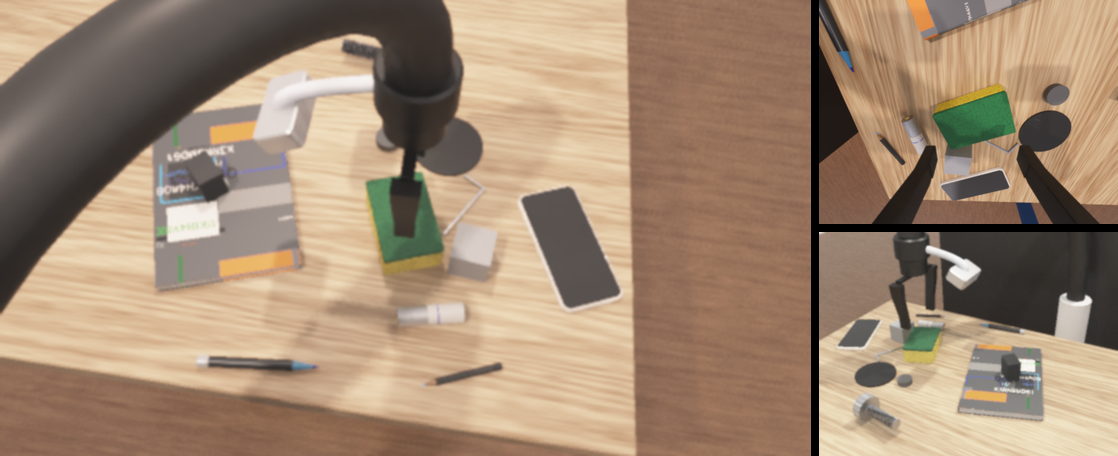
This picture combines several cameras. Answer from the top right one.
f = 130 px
How distant is the pencil at (890, 149) from the coaster at (1045, 131)? Tell me briefly. Answer: Around 28.5 cm.
Work out how far the cap at (1056, 94) is from the camera's viewpoint. Tell me briefly. Answer: About 18.8 cm.
depth from camera for the coaster at (1045, 131)
Answer in a sentence. Answer: That's 22.7 cm.
How far away does the phone at (976, 184) sit from the point where this was shot? Tell me briefly. Answer: About 29.2 cm from the camera.
Along the viewing direction, how far away is pixel (1080, 174)? Tell me briefly. Answer: Depth: 28.6 cm.
closer to camera: the pencil at (890, 149) or the cube at (958, 160)? Tell me briefly. Answer: The cube, it seems.
Which is the more distant of pixel (976, 38) and the hex key at (1001, 149)? Answer in a sentence. Answer: That's the hex key at (1001, 149).
